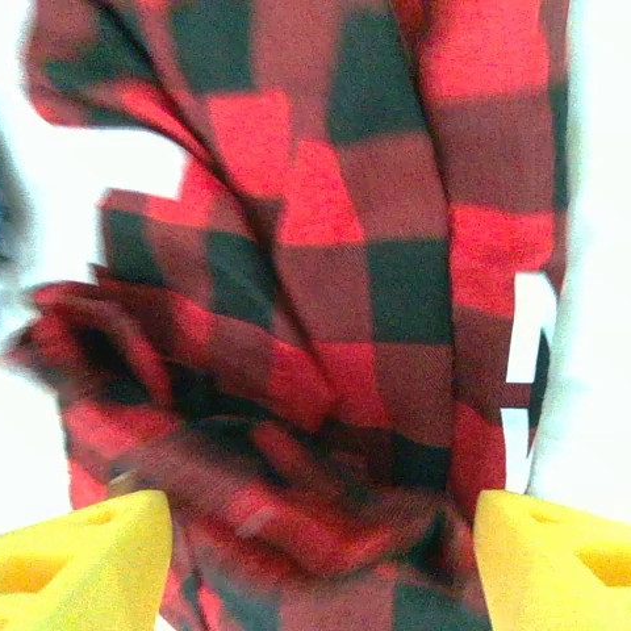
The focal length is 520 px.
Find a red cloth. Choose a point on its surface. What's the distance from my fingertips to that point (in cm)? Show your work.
Where the fingertips would meet: at (323, 516), depth ≈ 9.3 cm
Red cloth: at (285, 349), depth ≈ 21.0 cm
Ahead = object depth - fingertip depth = 21.0 - 9.3 = 11.7 cm
Right of the fingertips ≈ -1.4 cm
Down from the fingertips ≈ -2.4 cm
Distance = √(ahead² + right² + down²) = √(11.7² + (-1.4)² + (-2.4)²) = 12.0 cm
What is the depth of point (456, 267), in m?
0.175
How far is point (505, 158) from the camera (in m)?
0.156
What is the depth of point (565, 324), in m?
0.176
